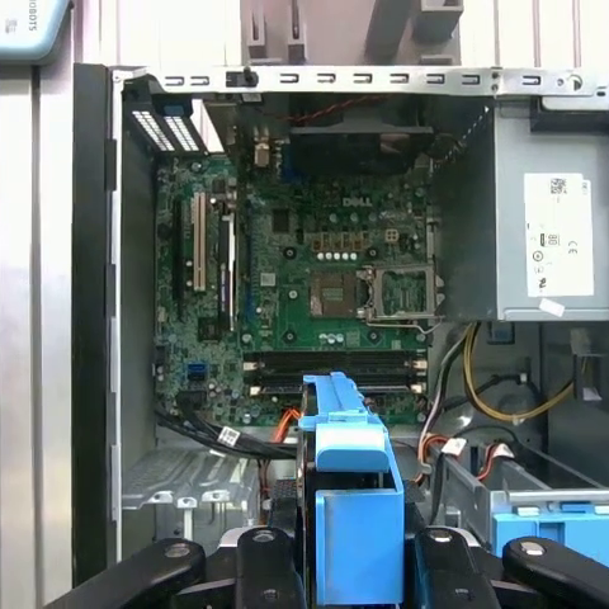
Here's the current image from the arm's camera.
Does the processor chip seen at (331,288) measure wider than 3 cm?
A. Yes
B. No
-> A. Yes
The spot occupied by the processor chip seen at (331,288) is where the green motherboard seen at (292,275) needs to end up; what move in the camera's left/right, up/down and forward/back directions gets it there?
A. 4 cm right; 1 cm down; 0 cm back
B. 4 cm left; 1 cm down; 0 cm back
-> A. 4 cm right; 1 cm down; 0 cm back
